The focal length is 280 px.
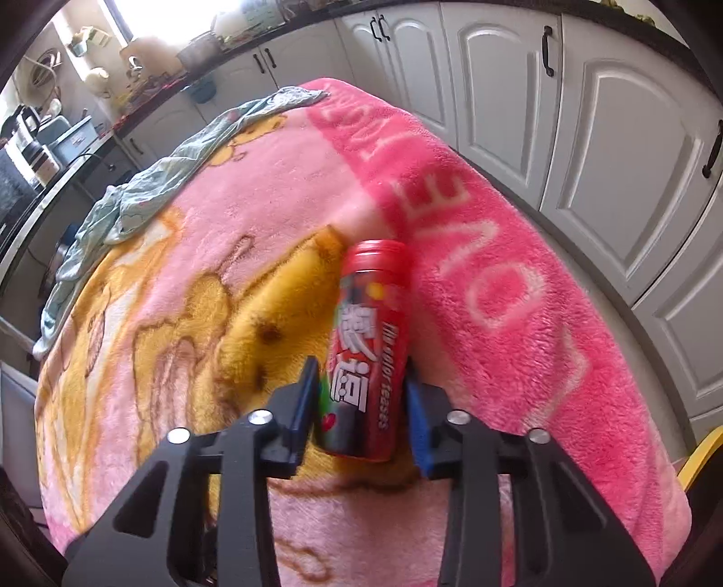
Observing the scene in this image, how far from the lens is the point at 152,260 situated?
0.758 ft

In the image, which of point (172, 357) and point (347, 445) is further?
point (172, 357)

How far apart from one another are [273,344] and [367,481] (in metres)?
0.082

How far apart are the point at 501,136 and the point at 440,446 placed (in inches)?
34.14

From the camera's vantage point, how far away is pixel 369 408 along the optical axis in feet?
0.311

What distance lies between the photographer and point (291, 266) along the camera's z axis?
0.499 ft

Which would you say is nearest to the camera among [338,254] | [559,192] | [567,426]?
[567,426]

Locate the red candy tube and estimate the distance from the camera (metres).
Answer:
(366, 352), 0.101 metres

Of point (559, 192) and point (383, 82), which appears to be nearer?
point (559, 192)

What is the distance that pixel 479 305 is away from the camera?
123 mm

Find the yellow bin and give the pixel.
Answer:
(700, 456)

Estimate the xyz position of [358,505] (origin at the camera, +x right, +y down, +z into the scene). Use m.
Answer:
(0.000, 0.088, 0.094)

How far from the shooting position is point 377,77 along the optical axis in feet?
3.391

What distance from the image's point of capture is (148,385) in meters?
0.153

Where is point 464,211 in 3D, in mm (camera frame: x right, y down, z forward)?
(64, -52, 154)

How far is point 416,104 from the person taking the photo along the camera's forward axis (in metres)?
0.932

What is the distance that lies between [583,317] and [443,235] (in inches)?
3.51

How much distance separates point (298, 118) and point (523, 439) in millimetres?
378

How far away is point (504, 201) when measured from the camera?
15.4cm
